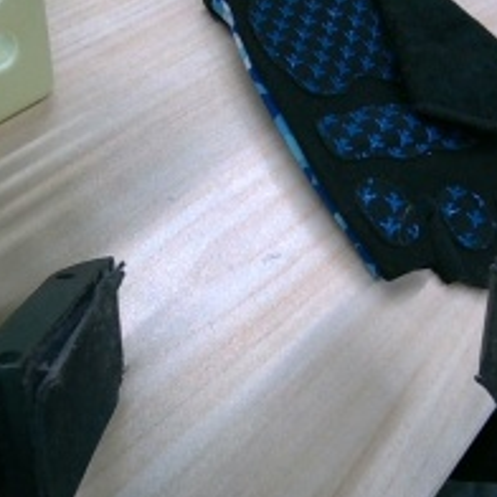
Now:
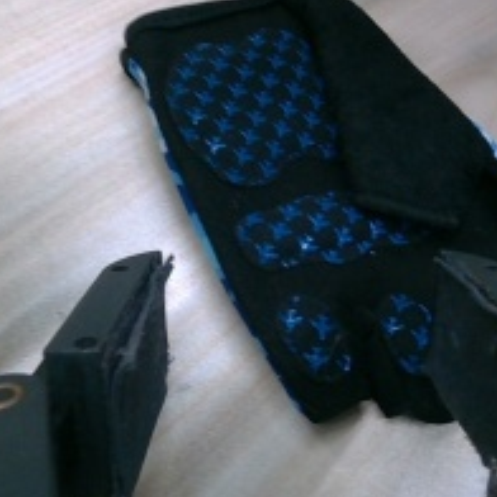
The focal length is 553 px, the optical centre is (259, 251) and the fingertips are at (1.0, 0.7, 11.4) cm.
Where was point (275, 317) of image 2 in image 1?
[353, 194]
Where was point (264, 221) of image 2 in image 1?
[339, 122]
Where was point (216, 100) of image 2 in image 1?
[291, 26]
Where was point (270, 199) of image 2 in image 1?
[341, 106]
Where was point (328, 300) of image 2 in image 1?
[397, 182]
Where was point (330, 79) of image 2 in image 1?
[386, 13]
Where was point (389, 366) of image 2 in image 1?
[448, 240]
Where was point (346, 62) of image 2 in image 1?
out of view
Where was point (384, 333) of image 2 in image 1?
[443, 215]
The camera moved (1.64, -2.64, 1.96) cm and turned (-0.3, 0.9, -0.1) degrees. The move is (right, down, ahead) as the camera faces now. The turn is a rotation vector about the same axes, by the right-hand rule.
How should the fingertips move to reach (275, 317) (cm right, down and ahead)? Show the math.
Same point in image 1: (353, 194)
Lens distortion: small
Corrected for the turn = (353, 194) rotated by (0.3, -0.9, 0.1) degrees = (344, 191)
Parallax in y = 191 − 317 = -126 px
Pixels from centre = 191 − 251 = -60 px
Depth = (focal length × move down − pixels from centre × move ahead) ÷ parallax = (553 × (-2.64) − (-60) × 1.96) ÷ (-126) = (-1459.92 − (-117.6)) ÷ (-126) = -1342.32 ÷ (-126) = 10.7 cm
Right of the camera = (x − centre x) × depth ÷ focal length = (275 − 259) × 10.7 ÷ 553 = 0.3 cm
Down from the camera = (y − centre y) × depth ÷ focal length = (317 − 251) × 10.7 ÷ 553 = 1.3 cm
From the fingertips = (right, down, depth) − fingertips = (0.3, 1.3, 10.7) − (1.0, 0.7, 11.4) = (-0.7, 0.6, -0.7) cm
If I closed now, would that point be between the fingertips? yes
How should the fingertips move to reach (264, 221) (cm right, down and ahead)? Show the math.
Same point in image 1: (339, 122)
Lens distortion: small
Corrected for the turn = (339, 122) rotated by (0.3, -0.9, 0.1) degrees = (330, 119)
Parallax in y = 119 − 221 = -102 px
Pixels from centre = 119 − 251 = -132 px
Depth = (focal length × move down − pixels from centre × move ahead) ÷ parallax = (553 × (-2.64) − (-132) × 1.96) ÷ (-102) = (-1459.92 − (-258.72)) ÷ (-102) = -1201.2 ÷ (-102) = 11.8 cm
Right of the camera = (x − centre x) × depth ÷ focal length = (264 − 259) × 11.8 ÷ 553 = 0.1 cm
Down from the camera = (y − centre y) × depth ÷ focal length = (221 − 251) × 11.8 ÷ 553 = -0.6 cm
From the fingertips = (right, down, depth) − fingertips = (0.1, -0.6, 11.8) − (1.0, 0.7, 11.4) = (-0.9, -1.3, 0.4) cm
If I closed now, would that point be between the fingertips? maybe
